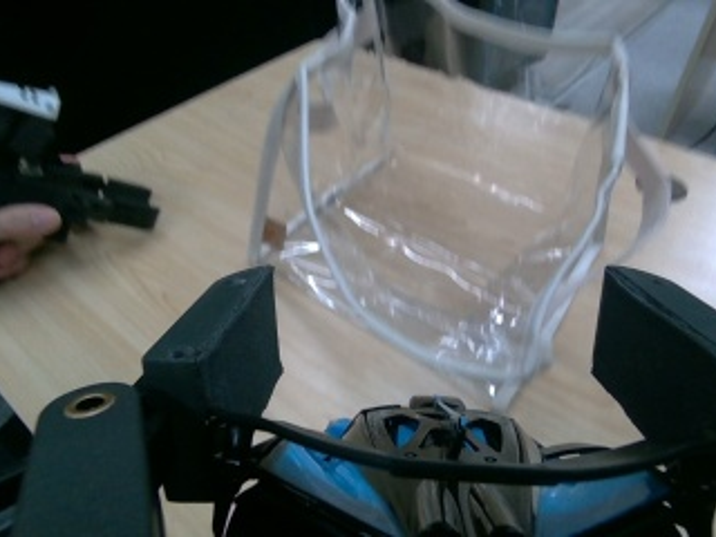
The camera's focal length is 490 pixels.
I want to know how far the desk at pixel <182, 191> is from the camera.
The camera is 52.2 cm from the desk at pixel <182, 191>.

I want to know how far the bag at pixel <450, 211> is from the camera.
The camera is 46.5 cm from the bag at pixel <450, 211>.

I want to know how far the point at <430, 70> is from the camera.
The camera is 67.7 cm from the point at <430, 70>.

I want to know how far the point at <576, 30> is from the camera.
The camera is 216.5 cm from the point at <576, 30>.

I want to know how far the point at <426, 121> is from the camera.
The camera is 58.0 cm from the point at <426, 121>.

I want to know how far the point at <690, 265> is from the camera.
The camera is 39.2 cm from the point at <690, 265>.

